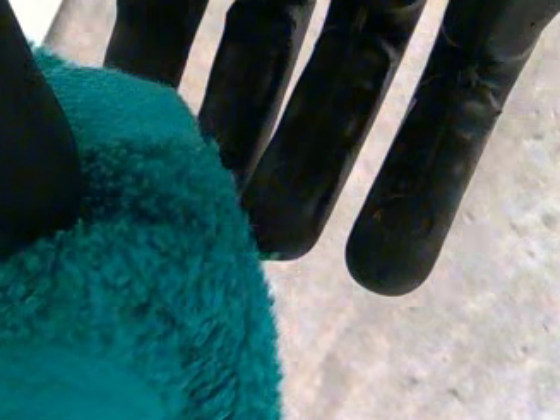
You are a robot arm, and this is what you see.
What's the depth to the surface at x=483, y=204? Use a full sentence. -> Seen from the camera, the surface at x=483, y=204 lies at a depth of 27.0 inches.
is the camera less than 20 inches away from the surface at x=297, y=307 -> Nope
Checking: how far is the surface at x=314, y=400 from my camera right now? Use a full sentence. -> From the lens, the surface at x=314, y=400 is about 29.1 inches away.
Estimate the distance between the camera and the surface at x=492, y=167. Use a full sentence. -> The surface at x=492, y=167 sits 27.1 inches from the camera.
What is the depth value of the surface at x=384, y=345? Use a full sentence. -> From where the picture was taken, the surface at x=384, y=345 is about 28.0 inches away.
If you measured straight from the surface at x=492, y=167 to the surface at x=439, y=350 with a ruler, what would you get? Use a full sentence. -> The surface at x=492, y=167 and the surface at x=439, y=350 are 7.3 inches apart.
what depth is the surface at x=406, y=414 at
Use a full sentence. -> In camera coordinates, the surface at x=406, y=414 has a depth of 27.4 inches.
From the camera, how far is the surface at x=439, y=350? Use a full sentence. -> The distance between the lens and the surface at x=439, y=350 is 27.1 inches.
